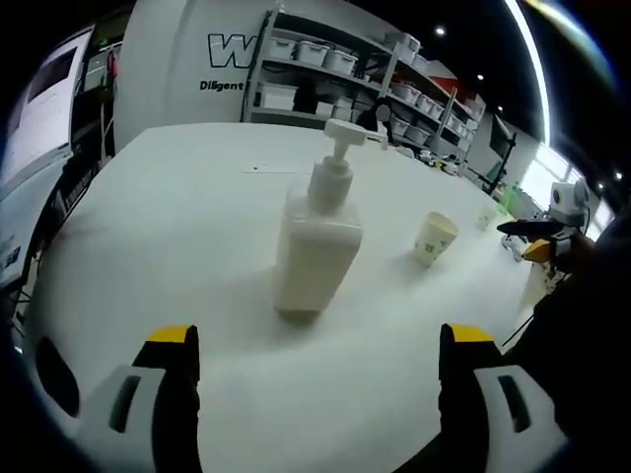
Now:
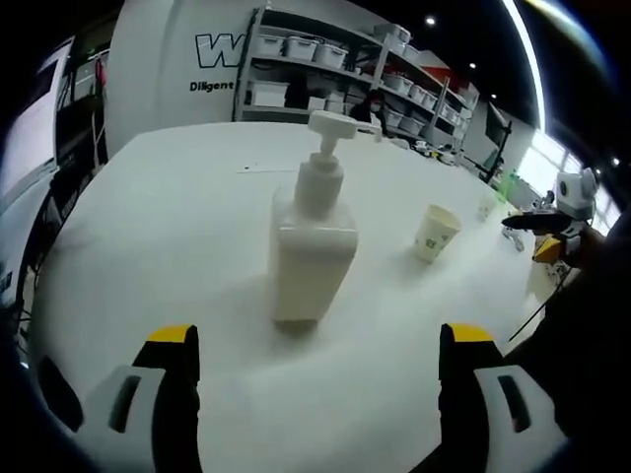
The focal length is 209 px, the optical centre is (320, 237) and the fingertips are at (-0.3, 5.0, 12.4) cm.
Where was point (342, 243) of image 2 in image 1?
[348, 238]
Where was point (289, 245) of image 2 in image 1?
[300, 237]
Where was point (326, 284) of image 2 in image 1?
[331, 276]
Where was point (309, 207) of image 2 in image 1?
[320, 203]
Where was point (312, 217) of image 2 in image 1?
[323, 213]
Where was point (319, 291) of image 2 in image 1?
[325, 282]
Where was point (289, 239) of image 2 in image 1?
[300, 231]
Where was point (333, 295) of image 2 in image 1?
[337, 287]
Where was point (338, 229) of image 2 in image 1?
[345, 224]
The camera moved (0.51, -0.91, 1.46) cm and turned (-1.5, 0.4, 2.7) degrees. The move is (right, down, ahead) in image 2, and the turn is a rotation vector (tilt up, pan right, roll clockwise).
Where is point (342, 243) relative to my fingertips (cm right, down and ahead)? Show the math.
Match in image 1: (348, 238)
Lens distortion: small
Without the rotation = (348, 238) rotated by (1.5, -0.4, -2.7) degrees = (346, 231)
Parallax in y = 231 - 243 = -12 px
Pixels from centre = 231 - 237 = -6 px
Depth = (focal length × move down - pixels from centre × move ahead) / parallax = (209 × (-0.91) - (-6) × 1.46) / (-12) = (-190.19 - (-8.76)) / (-12) = -181.43 / (-12) = 15.1 cm
Right of the camera = (x - centre x) × depth / focal length = (342 - 320) × 15.1 / 209 = 1.6 cm
Down from the camera = (y - centre y) × depth / focal length = (243 - 237) × 15.1 / 209 = 0.4 cm
From the fingertips = (right, down, depth) - fingertips = (1.6, 0.4, 15.1) - (-0.3, 5.0, 12.4) = (1.9, -4.6, 2.7) cm
Between the fingers? no
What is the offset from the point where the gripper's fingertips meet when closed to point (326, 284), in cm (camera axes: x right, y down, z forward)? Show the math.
Match in image 1: (331, 276)
Lens distortion: small
Without the rotation = (331, 276) rotated by (1.5, -0.4, -2.7) degrees = (331, 270)
Parallax in y = 270 - 284 = -14 px
Pixels from centre = 270 - 237 = 33 px
Depth = (focal length × move down - pixels from centre × move ahead) / parallax = (209 × (-0.91) - 33 × 1.46) / (-14) = (-190.19 - 48.18) / (-14) = -238.37 / (-14) = 17.0 cm
Right of the camera = (x - centre x) × depth / focal length = (326 - 320) × 17.0 / 209 = 0.5 cm
Down from the camera = (y - centre y) × depth / focal length = (284 - 237) × 17.0 / 209 = 3.8 cm
From the fingertips = (right, down, depth) - fingertips = (0.5, 3.8, 17.0) - (-0.3, 5.0, 12.4) = (0.8, -1.2, 4.6) cm
Between the fingers? no
